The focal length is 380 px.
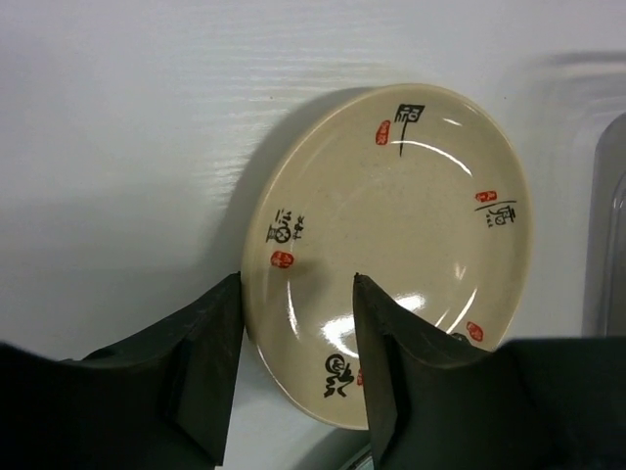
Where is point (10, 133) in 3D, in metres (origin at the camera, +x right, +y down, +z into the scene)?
(-0.090, -0.030, 0.112)

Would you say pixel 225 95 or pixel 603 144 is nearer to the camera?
pixel 225 95

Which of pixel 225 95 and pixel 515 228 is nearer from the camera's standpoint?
pixel 225 95

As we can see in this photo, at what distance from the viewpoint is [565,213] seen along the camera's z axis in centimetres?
22.7

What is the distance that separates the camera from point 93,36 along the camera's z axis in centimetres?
11.6

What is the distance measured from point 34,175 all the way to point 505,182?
7.40 inches

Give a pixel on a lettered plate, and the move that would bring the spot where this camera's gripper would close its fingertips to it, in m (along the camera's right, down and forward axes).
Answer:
(391, 235), offset (0.040, -0.018, 0.022)

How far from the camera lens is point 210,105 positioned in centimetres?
13.4

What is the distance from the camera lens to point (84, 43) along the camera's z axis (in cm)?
11.6

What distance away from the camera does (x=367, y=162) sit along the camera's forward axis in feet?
0.513

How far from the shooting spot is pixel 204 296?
0.377ft

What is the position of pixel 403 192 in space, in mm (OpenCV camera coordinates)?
(38, -19, 168)

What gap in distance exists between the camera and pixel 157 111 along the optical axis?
127 mm

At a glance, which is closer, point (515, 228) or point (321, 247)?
point (321, 247)

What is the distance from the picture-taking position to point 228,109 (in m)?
0.136

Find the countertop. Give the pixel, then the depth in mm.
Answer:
(117, 147), 124 mm

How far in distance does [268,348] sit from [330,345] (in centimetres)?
3.1

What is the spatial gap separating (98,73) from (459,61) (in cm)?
14.8

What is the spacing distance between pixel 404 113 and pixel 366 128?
1.7 centimetres
